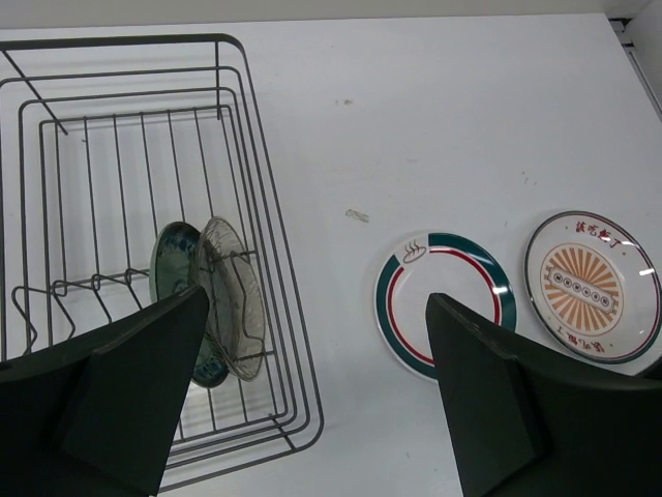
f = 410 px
Measured from the camera, the farther of the small grey plate at (233, 295) and the small teal plate at (177, 260) is the small grey plate.
The camera sees the spot at pixel (411, 325) at a depth of forty-seven centimetres.
The 3D distance between the spot at pixel (411, 325) and the spot at pixel (362, 203) comes to sixteen centimetres.
The spot at pixel (362, 203) is at a depth of fifty-one centimetres.
Out of the spot at pixel (408, 93) and the spot at pixel (79, 187), closest to the camera is the spot at pixel (79, 187).
From where the picture was taken, the spot at pixel (491, 294) is about fifty centimetres away.
